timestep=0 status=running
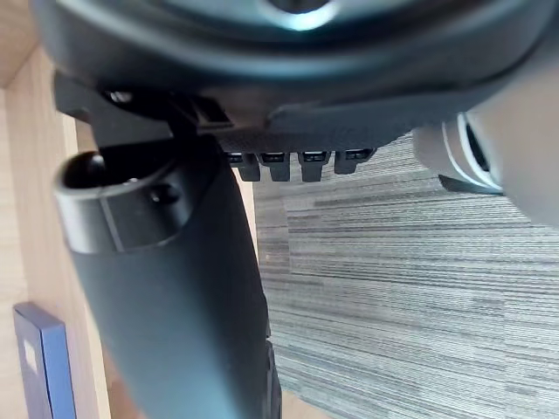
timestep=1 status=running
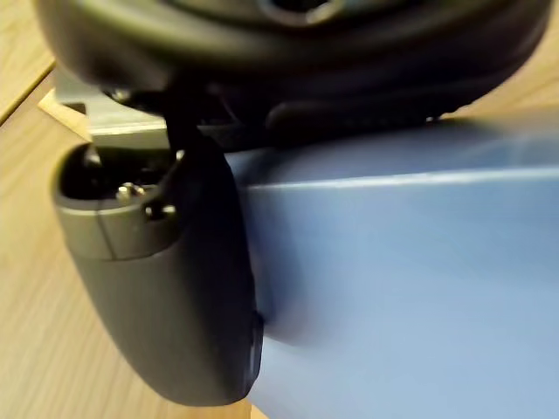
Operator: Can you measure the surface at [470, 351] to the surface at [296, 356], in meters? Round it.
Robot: That's roughly 0.06 metres.
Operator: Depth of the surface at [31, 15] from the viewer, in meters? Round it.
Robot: I'd estimate 0.19 metres.
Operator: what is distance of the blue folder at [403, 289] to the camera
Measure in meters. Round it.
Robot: Estimated at 0.07 metres.
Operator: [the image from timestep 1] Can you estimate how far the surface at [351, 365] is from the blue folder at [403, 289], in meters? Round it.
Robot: Around 0.04 metres, point to point.
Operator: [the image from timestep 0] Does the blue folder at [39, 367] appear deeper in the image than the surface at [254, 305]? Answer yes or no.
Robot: Yes
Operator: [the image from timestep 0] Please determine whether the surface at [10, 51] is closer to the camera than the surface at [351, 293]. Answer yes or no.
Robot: Yes
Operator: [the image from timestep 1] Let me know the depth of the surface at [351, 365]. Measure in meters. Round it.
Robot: Its depth is about 0.09 metres.
